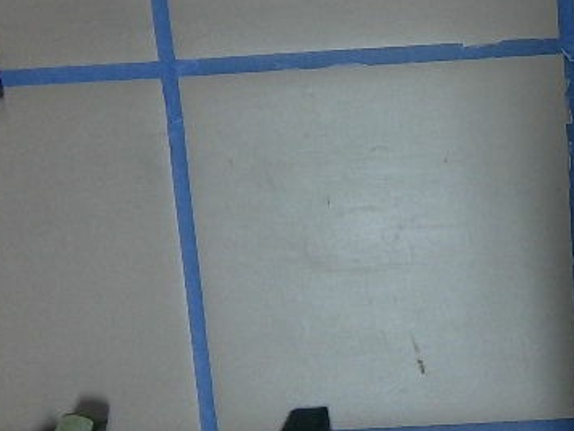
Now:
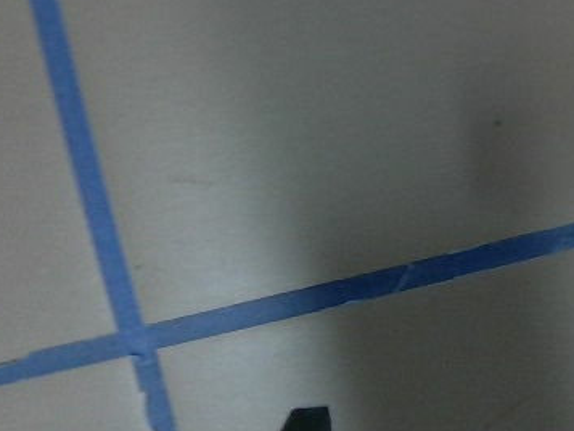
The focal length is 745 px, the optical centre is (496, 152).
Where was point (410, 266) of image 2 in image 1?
out of view
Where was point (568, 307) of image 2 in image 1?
out of view
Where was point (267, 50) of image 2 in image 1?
out of view
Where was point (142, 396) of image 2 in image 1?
[563, 82]
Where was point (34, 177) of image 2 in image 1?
out of view
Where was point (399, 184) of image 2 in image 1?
out of view
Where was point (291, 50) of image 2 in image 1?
out of view
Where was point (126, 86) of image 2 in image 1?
out of view
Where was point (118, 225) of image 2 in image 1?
out of view
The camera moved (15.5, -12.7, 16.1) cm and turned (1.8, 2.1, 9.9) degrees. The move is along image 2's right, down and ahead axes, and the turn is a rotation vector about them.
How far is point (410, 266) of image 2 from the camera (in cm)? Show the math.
In image 1: out of view, so can't triangulate
Depth ≈ 28.7 cm
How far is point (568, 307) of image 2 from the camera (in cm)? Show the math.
In image 1: out of view, so can't triangulate
Depth ≈ 29.2 cm
